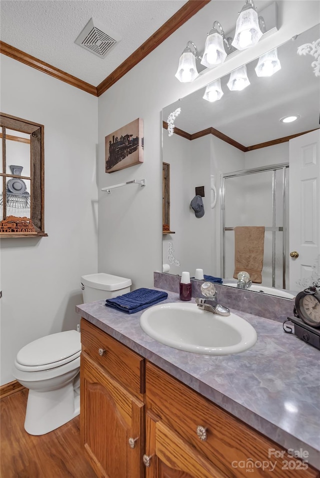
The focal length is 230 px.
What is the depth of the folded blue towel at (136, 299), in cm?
115.4
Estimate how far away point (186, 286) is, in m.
1.213
